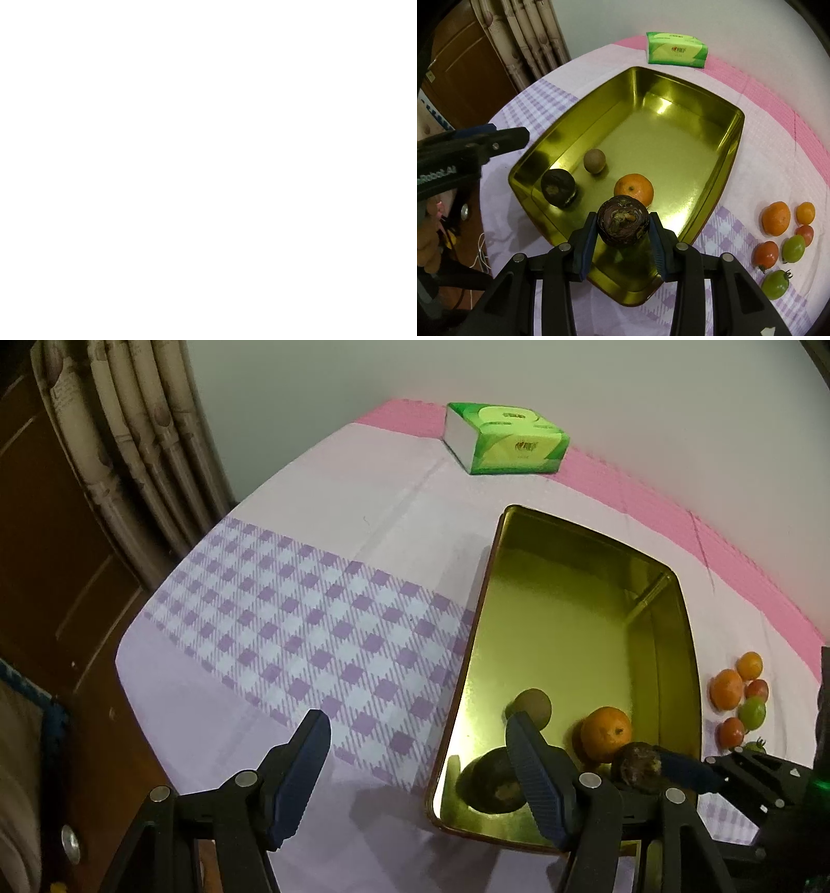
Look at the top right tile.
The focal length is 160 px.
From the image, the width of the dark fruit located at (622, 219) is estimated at 3.6 centimetres.
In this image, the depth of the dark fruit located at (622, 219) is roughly 10.3 centimetres.
